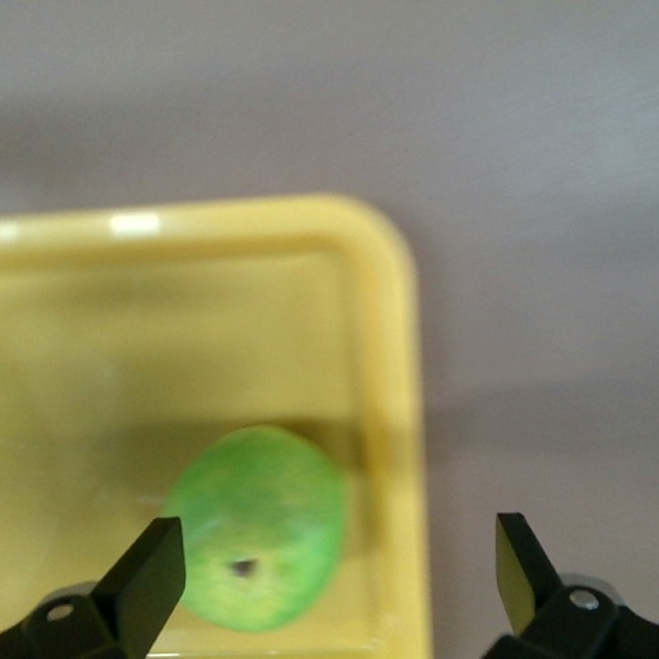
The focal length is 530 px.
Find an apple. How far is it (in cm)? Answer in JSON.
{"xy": [260, 504], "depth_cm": 19.9}
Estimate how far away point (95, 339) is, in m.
0.249
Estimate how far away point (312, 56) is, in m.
0.221
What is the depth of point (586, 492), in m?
0.266
